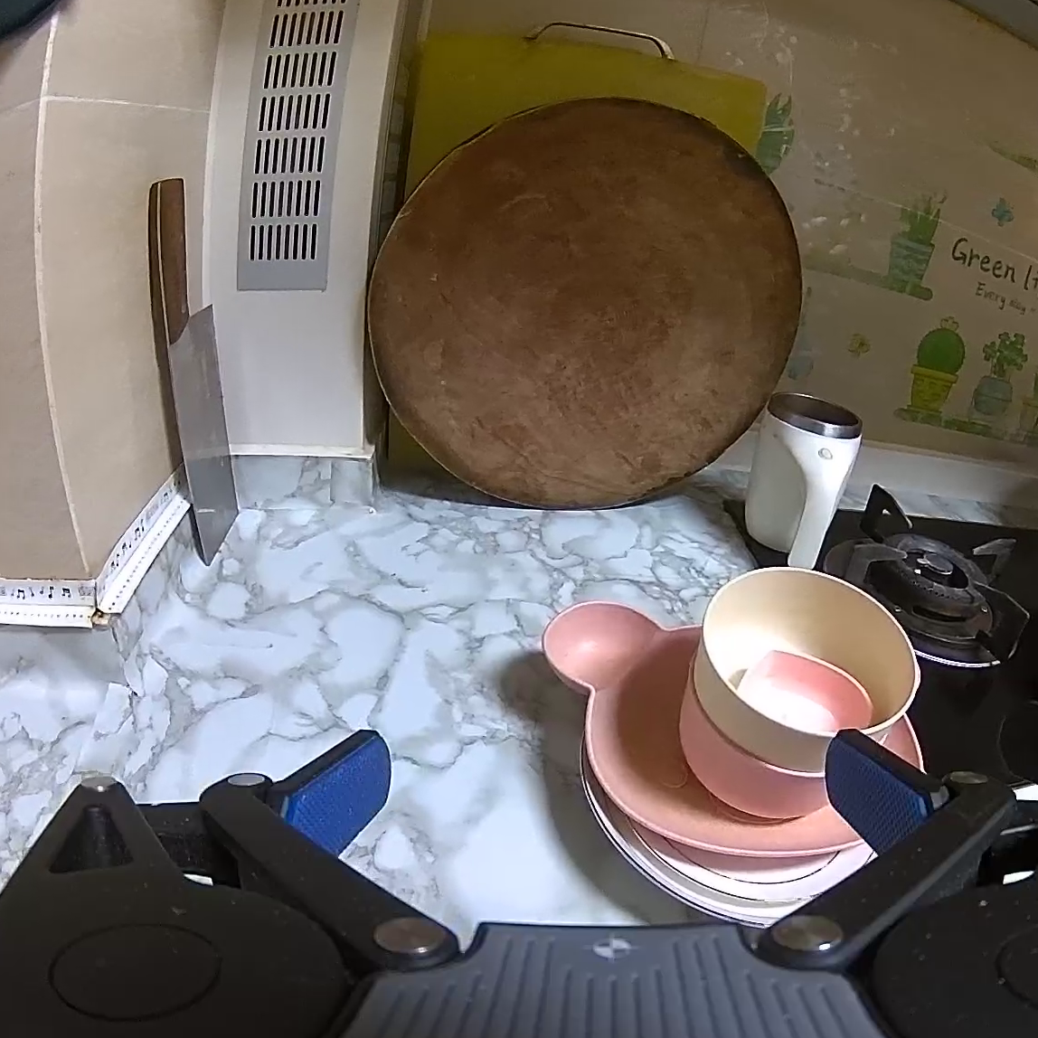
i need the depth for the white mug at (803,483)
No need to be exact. About 55 cm.
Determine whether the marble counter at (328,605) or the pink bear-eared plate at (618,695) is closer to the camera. The pink bear-eared plate is closer to the camera.
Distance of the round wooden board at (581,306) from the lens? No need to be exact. That's 53 cm.
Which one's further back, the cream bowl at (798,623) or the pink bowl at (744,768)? The cream bowl.
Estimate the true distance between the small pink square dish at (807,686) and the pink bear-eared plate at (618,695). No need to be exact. Somewhere around 11 cm.
